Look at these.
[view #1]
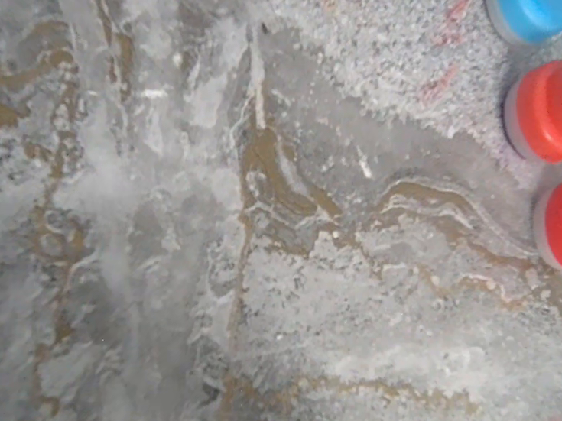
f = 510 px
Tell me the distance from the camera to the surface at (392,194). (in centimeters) about 13.5 cm
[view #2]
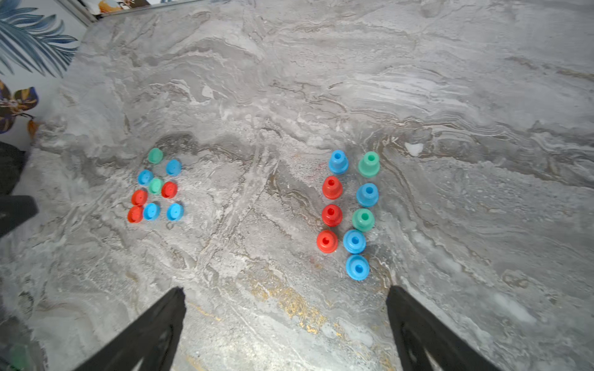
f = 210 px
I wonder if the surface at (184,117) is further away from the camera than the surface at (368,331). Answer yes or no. yes
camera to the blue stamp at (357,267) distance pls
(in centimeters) about 22.6 cm
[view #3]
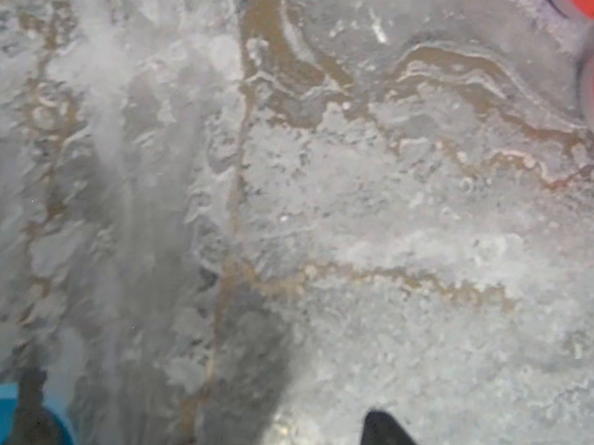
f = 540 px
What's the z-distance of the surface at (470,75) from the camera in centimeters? about 12.9 cm
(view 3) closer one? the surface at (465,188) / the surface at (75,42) the surface at (75,42)
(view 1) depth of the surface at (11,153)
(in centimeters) about 9.9 cm
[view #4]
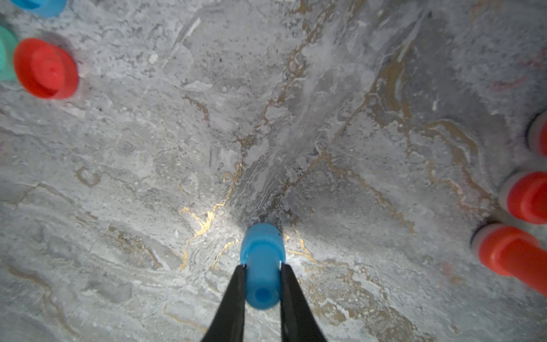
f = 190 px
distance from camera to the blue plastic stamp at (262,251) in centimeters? about 9.6 cm
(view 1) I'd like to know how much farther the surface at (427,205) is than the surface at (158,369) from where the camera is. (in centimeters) about 3.5 cm
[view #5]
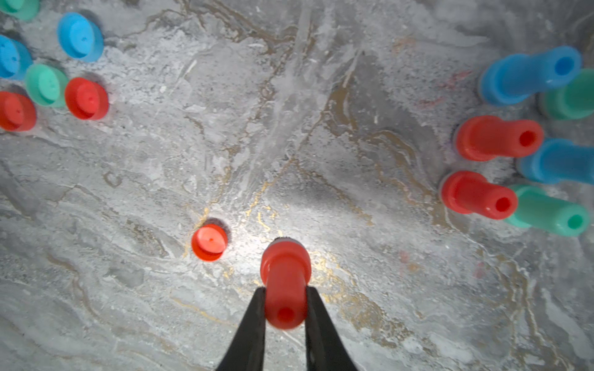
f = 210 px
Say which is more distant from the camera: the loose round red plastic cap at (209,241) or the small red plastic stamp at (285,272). the loose round red plastic cap
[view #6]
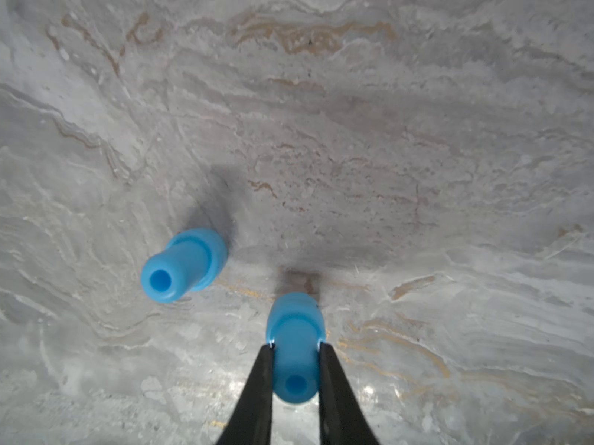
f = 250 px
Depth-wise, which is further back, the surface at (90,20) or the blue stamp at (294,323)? the surface at (90,20)
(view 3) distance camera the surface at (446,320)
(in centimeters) about 13.0 cm
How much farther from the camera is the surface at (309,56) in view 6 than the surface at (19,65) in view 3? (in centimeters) 2.9 cm
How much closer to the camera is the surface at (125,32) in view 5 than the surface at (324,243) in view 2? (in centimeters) 10.1 cm
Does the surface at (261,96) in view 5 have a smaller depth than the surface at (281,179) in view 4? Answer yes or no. no
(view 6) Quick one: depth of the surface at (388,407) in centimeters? about 13.5 cm
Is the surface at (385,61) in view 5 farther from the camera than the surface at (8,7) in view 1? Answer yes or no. yes
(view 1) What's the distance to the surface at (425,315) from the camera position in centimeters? about 13.4 cm
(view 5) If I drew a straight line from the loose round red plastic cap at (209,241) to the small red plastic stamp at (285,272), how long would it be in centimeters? about 9.4 cm
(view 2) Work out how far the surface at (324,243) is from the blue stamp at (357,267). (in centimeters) about 4.2 cm
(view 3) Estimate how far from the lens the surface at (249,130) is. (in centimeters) about 10.7 cm
